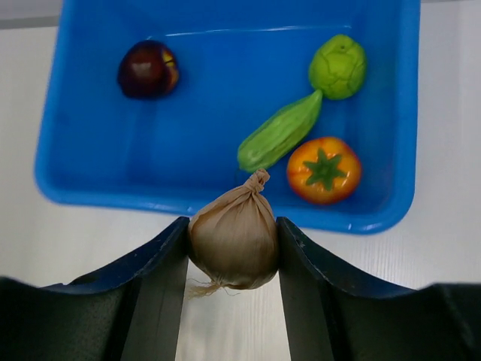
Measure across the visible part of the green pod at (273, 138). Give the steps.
True span ≈ 13.0 cm
Opposite edges: (240, 168), (321, 97)
Span in the image = √((321 − 240)² + (168 − 97)²) = 108 px
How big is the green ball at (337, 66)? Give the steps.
True span ≈ 6.5 cm
Opposite edges: (317, 51), (362, 85)
Span in the image = √((362 − 317)² + (85 − 51)²) = 56 px
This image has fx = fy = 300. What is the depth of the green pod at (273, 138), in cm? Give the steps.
Depth = focal length × true span ÷ span in the image = 300 × 13.0 ÷ 108 = 36.1 cm
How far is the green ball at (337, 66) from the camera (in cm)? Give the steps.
Depth = focal length × true span ÷ span in the image = 300 × 6.5 ÷ 56 = 34.8 cm
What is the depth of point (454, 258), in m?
0.336
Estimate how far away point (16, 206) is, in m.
0.484
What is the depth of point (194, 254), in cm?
13.1
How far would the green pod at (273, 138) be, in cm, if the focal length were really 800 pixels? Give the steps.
Depth = focal length × true span ÷ span in the image = 800 × 13.0 ÷ 108 = 96.3 cm
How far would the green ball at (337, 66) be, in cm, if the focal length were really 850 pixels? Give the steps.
Depth = focal length × true span ÷ span in the image = 850 × 6.5 ÷ 56 = 98.7 cm
